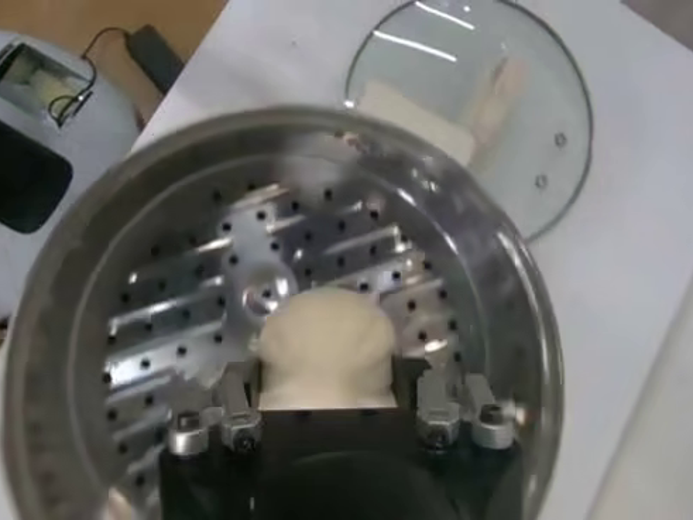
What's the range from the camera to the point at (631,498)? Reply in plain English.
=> Measured from the camera, the point at (631,498) is 486 mm away.
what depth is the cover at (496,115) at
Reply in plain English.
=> The distance from the camera to the cover at (496,115) is 464 mm.
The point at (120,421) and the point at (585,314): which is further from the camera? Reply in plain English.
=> Between the point at (120,421) and the point at (585,314), the object deeper in the scene is the point at (585,314).
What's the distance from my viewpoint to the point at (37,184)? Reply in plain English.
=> The estimated depth of the point at (37,184) from the camera is 852 mm.
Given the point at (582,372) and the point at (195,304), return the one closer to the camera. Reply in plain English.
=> Weighing the point at (582,372) against the point at (195,304) for camera distance, the nearer is the point at (195,304).
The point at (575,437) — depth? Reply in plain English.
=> The point at (575,437) lies at roughly 507 mm from the camera.
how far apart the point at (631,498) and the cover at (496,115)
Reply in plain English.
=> The real-world distance between the point at (631,498) and the cover at (496,115) is approximately 411 mm.
